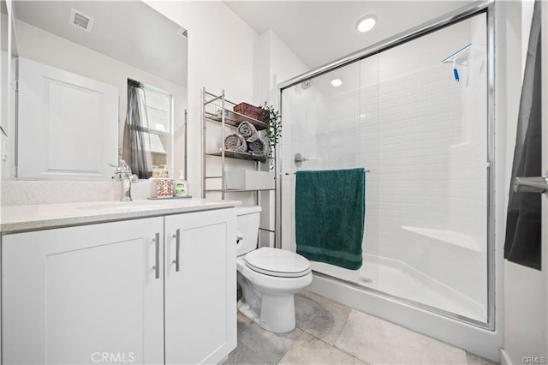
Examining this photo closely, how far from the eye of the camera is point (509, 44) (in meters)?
1.01

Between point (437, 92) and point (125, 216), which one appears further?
point (437, 92)

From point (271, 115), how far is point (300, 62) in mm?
984

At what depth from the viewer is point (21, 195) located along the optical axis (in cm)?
87

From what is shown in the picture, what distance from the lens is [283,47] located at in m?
2.12

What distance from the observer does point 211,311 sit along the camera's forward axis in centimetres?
91

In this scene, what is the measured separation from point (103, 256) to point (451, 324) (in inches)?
67.2

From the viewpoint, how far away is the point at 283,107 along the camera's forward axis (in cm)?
197

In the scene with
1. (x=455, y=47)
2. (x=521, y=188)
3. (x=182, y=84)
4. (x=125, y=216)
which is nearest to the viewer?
(x=521, y=188)

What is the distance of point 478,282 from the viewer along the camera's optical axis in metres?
1.25

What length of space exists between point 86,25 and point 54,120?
518 mm

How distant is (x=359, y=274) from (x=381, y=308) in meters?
0.26

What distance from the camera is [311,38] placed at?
81.0 inches

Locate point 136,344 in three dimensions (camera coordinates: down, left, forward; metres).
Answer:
(0.55, 0.46, 0.70)

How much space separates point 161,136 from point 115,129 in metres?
0.24

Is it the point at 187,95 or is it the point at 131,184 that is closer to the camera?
the point at 131,184

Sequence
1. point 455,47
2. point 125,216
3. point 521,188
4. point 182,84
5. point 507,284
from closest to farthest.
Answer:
point 521,188, point 125,216, point 507,284, point 182,84, point 455,47

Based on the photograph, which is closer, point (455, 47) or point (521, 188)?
point (521, 188)

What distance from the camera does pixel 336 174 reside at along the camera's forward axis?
1.57m

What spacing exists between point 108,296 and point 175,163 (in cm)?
91

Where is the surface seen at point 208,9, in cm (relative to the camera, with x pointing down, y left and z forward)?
(-133, 50, 160)

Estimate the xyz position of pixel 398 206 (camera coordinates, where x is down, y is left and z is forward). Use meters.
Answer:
(0.23, -1.22, 2.02)

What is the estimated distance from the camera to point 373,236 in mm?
1848
